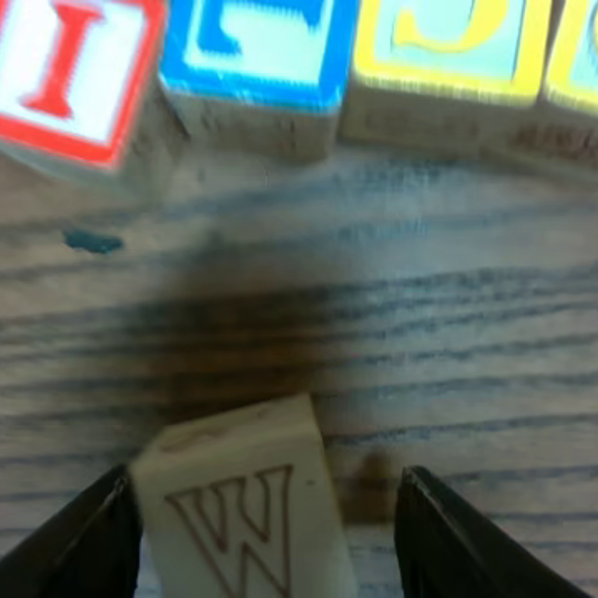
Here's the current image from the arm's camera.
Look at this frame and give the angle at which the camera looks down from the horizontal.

Approximately 88 degrees.

